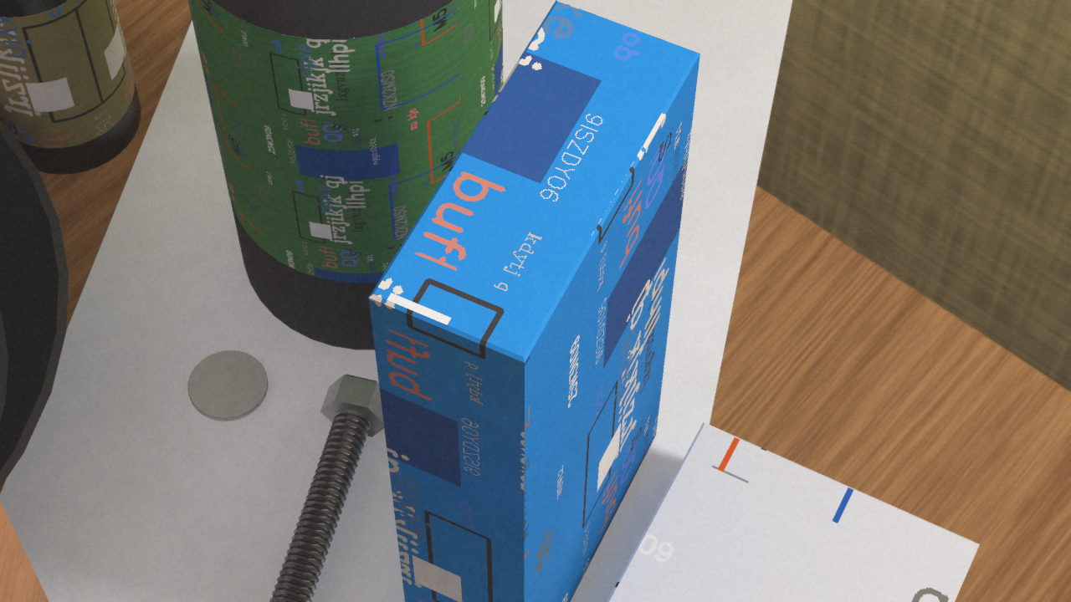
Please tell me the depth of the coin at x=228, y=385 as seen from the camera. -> Roughly 641 mm from the viewpoint.
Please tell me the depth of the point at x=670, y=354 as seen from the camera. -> Roughly 651 mm from the viewpoint.
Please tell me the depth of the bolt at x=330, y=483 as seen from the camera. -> Roughly 609 mm from the viewpoint.
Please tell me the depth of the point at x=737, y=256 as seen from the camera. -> Roughly 672 mm from the viewpoint.
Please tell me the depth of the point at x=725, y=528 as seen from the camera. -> Roughly 588 mm from the viewpoint.
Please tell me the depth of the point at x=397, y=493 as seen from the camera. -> Roughly 516 mm from the viewpoint.
